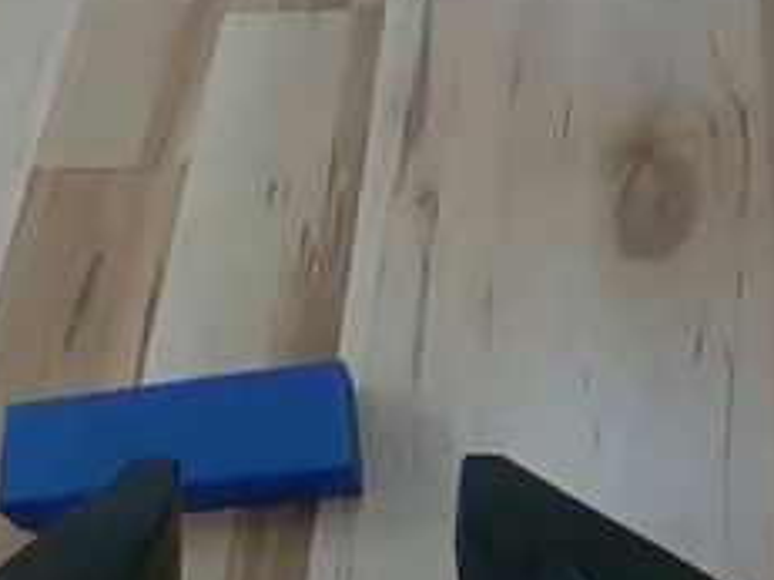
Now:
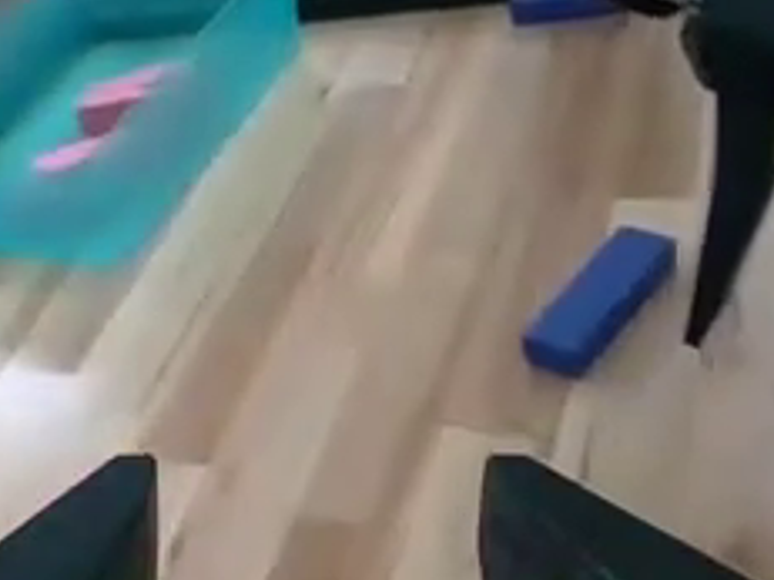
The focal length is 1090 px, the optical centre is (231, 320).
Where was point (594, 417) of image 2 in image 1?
out of view
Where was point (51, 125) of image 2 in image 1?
out of view
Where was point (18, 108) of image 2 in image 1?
out of view
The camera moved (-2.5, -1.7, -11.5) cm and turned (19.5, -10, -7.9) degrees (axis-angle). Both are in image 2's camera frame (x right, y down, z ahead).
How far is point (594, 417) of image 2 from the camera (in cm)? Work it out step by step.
Match in image 1: out of view, so can't triangulate
Depth ≈ 39.7 cm
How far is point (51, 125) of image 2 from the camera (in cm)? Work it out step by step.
Match in image 1: out of view, so can't triangulate
Depth ≈ 71.6 cm
